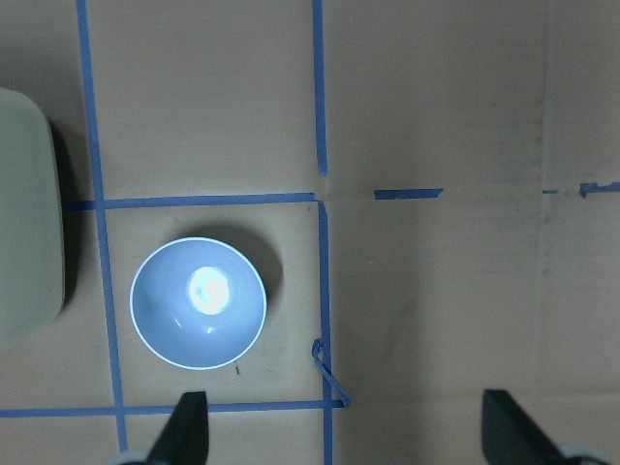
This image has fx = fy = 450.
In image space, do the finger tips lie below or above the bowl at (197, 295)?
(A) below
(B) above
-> A
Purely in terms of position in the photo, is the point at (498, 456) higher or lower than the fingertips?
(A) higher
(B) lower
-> B
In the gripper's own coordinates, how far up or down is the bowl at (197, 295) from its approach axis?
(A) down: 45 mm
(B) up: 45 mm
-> A
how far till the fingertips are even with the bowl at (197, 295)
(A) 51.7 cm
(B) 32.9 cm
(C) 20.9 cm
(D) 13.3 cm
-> B
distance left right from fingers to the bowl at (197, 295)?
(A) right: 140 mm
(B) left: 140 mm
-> B
